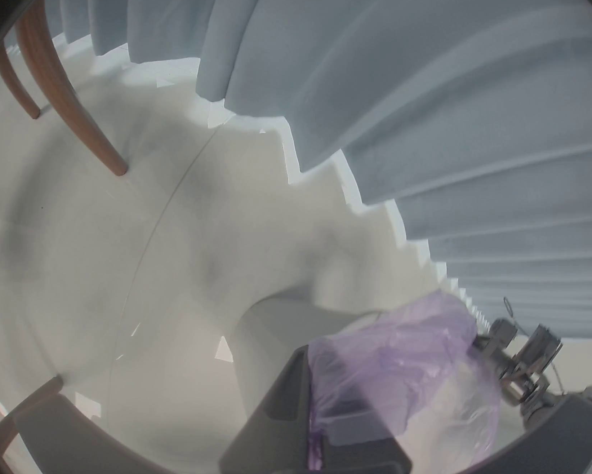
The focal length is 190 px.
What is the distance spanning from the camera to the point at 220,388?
0.28 metres

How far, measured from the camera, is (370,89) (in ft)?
0.64

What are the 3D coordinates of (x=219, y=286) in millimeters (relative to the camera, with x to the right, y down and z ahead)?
(-137, 86, 312)

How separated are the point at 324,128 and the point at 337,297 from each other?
35.7 centimetres

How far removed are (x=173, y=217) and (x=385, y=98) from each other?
0.36 meters

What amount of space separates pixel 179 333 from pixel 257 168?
1.119 feet

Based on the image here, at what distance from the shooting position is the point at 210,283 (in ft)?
1.00

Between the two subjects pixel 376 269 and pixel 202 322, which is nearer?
pixel 202 322

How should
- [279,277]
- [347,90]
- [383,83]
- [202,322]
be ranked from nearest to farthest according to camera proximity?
[383,83]
[347,90]
[202,322]
[279,277]

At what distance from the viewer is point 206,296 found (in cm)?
30.0

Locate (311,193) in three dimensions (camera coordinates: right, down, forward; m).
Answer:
(0.034, -0.100, 0.421)

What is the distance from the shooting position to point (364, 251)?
1.558ft

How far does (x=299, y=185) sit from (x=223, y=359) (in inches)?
15.31

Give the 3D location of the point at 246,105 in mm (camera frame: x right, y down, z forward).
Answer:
(-95, -249, 309)

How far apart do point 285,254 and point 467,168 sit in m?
0.37

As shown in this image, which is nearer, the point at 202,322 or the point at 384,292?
the point at 202,322

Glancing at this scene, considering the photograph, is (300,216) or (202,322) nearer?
(202,322)

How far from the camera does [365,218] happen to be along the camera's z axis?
49.1cm

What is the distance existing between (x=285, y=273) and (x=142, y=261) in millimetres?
262

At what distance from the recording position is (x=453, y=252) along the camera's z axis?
0.49 m

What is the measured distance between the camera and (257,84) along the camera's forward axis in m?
0.26

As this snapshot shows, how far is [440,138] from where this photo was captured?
0.814 ft

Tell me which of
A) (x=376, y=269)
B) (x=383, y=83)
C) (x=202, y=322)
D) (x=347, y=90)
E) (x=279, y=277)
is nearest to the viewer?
(x=383, y=83)
